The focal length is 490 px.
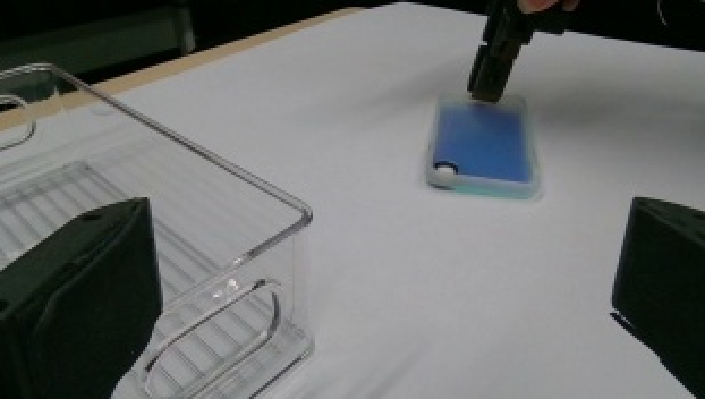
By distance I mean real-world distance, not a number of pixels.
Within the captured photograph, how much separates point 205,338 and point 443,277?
0.123 m

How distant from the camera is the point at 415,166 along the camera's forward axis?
353 mm

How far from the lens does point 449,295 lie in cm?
24.8

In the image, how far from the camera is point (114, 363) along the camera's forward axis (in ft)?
0.250

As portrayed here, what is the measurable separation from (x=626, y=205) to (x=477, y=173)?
9.6cm

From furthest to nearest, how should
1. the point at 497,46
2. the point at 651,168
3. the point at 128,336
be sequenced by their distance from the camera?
the point at 497,46
the point at 651,168
the point at 128,336

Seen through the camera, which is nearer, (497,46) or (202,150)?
(202,150)

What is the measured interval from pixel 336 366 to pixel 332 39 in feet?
1.534

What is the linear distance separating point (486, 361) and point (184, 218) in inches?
7.26

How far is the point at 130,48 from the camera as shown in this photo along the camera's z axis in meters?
1.723

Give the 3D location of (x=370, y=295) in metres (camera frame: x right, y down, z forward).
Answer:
(0.009, 0.049, 0.249)

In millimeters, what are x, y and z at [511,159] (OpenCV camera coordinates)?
(113, -28, 351)

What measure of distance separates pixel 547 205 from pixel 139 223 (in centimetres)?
28.0

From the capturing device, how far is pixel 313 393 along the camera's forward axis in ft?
0.666

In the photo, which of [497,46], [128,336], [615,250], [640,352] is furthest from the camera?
[497,46]

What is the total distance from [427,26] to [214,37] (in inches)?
69.27

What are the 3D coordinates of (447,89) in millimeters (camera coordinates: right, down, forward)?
(90, -104, 470)

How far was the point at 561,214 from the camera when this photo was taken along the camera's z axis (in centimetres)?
30.4

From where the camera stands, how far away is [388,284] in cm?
25.6

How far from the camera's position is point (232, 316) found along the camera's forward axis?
9.28 inches

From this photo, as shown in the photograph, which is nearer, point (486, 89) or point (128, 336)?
point (128, 336)

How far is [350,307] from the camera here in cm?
24.3

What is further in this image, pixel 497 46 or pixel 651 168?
pixel 497 46
